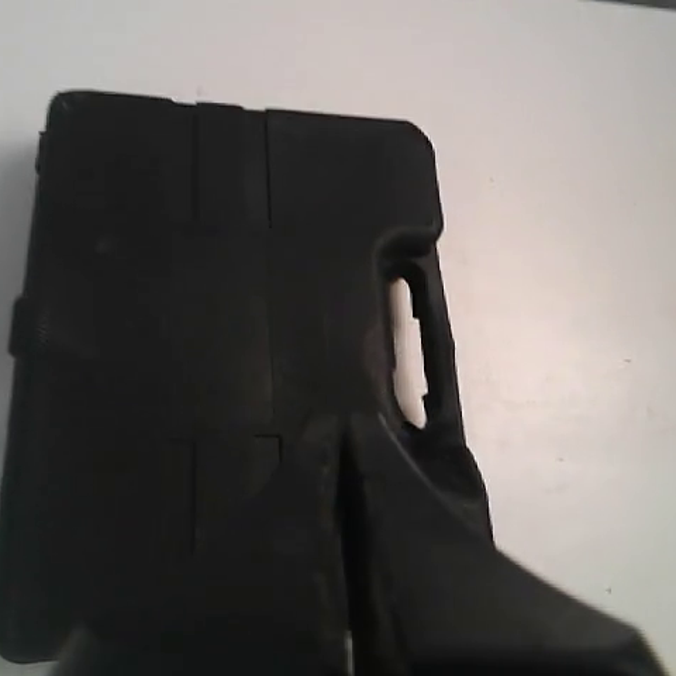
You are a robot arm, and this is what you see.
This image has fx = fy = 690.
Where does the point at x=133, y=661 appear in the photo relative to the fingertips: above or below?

below

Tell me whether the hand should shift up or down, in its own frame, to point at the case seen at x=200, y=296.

down

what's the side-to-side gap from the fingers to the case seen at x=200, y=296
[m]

0.065 meters left

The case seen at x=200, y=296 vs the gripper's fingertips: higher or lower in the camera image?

higher

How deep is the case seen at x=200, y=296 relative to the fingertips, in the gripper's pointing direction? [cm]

approx. 20.0 centimeters

